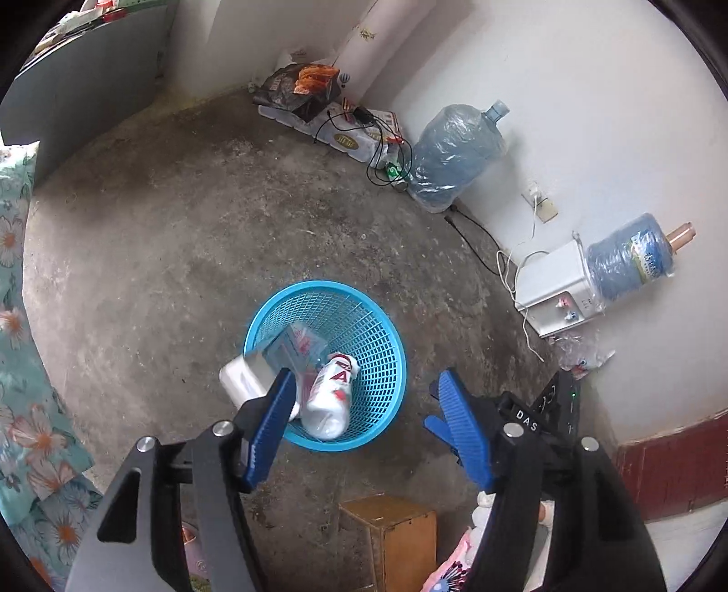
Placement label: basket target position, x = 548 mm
Prompt: When you look at this photo, can you tell me which of the two, the spot at pixel (214, 324) or the spot at pixel (285, 171), is positioned farther away from the camera that took it?
Response: Farther: the spot at pixel (285, 171)

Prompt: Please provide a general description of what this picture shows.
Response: A gripper with blue-padded fingers is positioned above a round blue basket containing several items, in a room with various household objects along a white wall.

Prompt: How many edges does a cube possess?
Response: Twelve edges

Prompt: Camera distance of the white dispenser at (559, 291)?
Response: Close to 91.3 cm.

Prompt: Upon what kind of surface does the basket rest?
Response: A bare grey concrete floor

Prompt: What's the range from the camera to the wooden box at (396, 537)?
Response: Roughly 35.5 cm.

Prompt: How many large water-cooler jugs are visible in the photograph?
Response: Two jugs

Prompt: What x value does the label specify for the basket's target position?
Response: The label specifies an x value of 548 mm.

